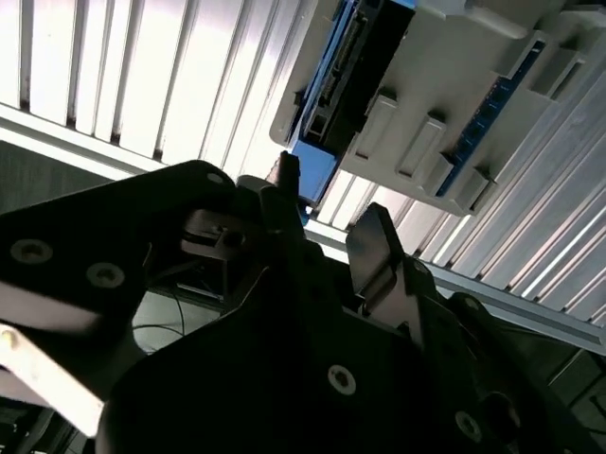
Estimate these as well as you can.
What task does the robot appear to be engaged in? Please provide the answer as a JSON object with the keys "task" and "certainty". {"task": "handling or inserting a blue and black component at a light-coloured fixture", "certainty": "low"}
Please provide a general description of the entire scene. A dark robotic gripper with visible screws occupies much of the foreground. Beyond it, a light-coloured fixture with raised guides and a blue and black component rests on a ribbed, silver metal surface. The floor and some dark cables are visible past the edge of that surface.
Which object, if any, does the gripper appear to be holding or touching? Possibly the blue and black component; contact is unclear.
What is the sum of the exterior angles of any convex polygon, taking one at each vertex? The exterior angles of any convex polygon, taken one at each vertex, sum to 360 degrees.
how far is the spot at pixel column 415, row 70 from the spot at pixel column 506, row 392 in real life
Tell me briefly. Around 263 millimeters, point to point.
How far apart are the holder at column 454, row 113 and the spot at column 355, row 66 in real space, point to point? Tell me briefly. approx 184 millimeters
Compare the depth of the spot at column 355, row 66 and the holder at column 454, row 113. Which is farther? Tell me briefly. The holder is deeper.
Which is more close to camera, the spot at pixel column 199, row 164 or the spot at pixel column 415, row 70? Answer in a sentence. It looks like the spot at pixel column 199, row 164 is nearer.
